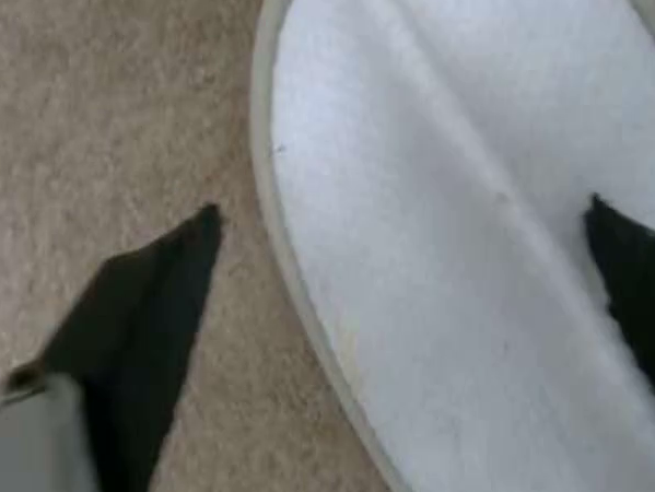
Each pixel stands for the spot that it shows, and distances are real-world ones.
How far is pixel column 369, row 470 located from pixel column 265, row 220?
roughly 7 cm

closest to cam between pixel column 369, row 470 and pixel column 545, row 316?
pixel column 545, row 316

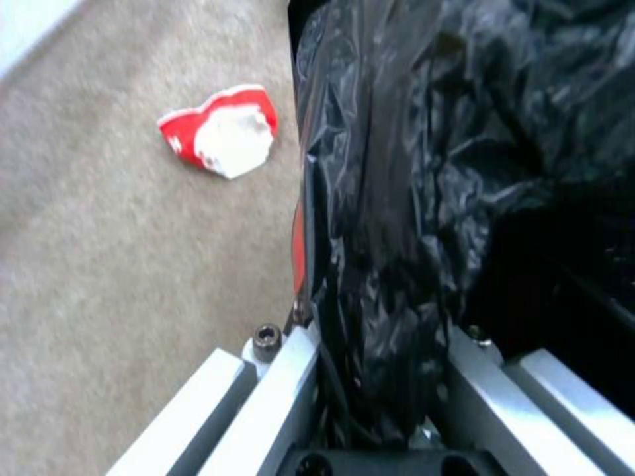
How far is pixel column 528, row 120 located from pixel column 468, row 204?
roughly 2 cm

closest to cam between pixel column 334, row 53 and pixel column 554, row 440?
pixel column 554, row 440

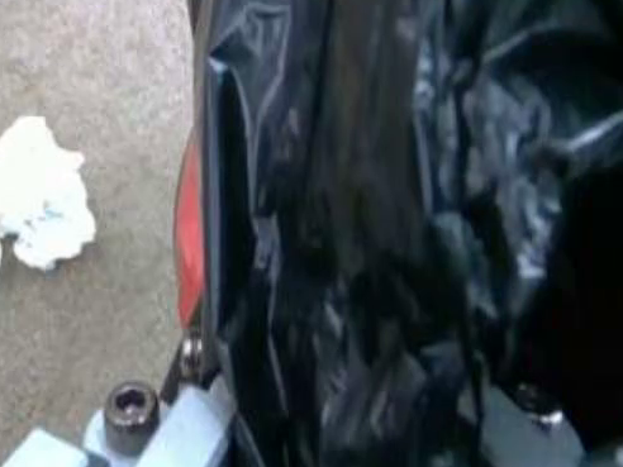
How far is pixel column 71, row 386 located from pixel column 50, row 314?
roughly 4 cm

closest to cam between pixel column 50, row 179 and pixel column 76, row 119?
pixel column 50, row 179

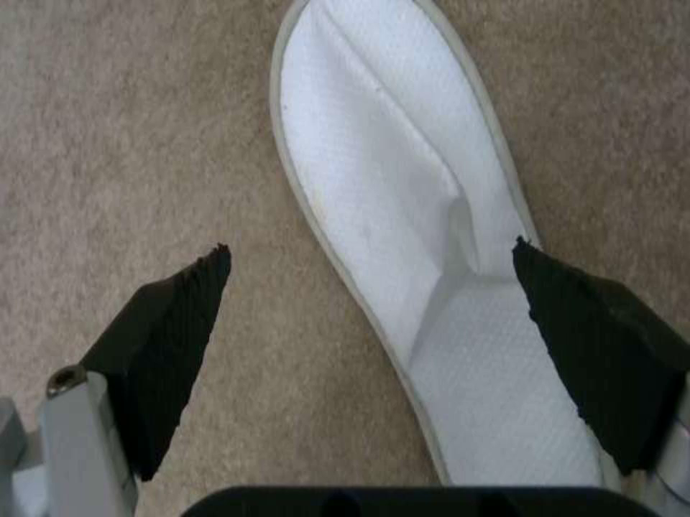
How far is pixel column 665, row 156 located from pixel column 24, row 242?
roughly 44 cm

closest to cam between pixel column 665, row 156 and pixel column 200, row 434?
pixel column 665, row 156

